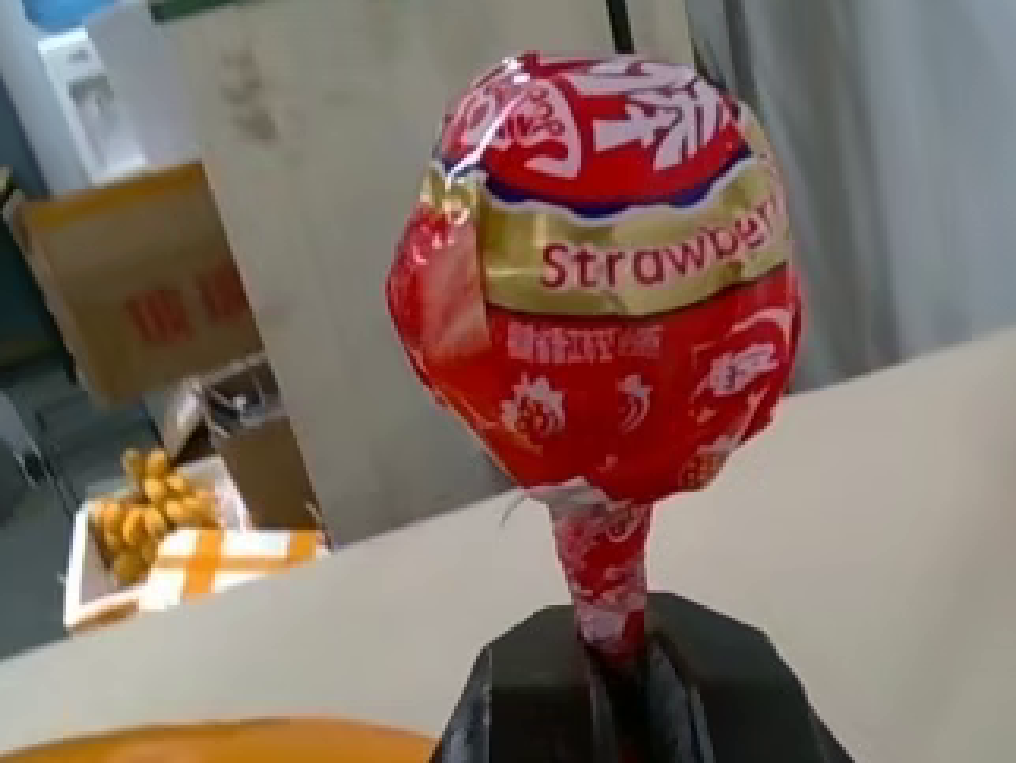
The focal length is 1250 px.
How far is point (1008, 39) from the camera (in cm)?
85.3
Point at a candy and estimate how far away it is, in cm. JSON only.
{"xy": [594, 275], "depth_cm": 7.6}
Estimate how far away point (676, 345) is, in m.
0.077
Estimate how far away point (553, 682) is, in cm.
8.4
